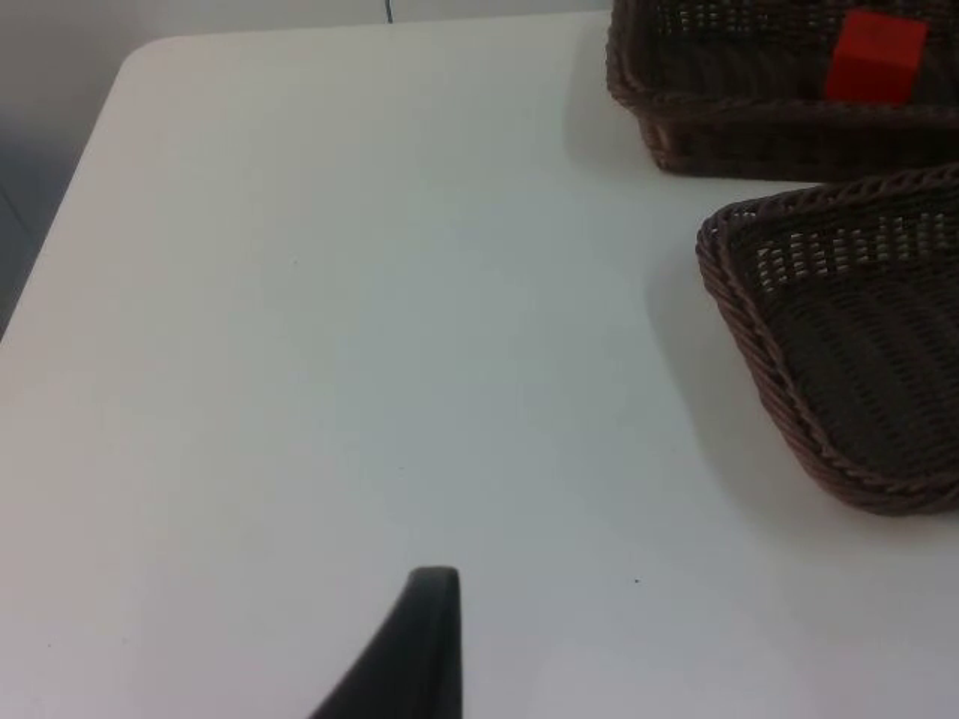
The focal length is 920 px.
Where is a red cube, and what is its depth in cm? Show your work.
Position in the image: (877, 56)
Edges: (833, 52), (917, 68)
Size in pixels = sqrt((917 - 833)**2 + (68 - 52)**2) = 86 px
Real size ~ 4.9 cm
Depth = focal length * real size / size in pixels = 920 * 4.9 / 86 = 52.4 cm
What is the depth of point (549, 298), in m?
0.541
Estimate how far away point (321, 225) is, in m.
0.594
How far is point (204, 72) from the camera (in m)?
0.715
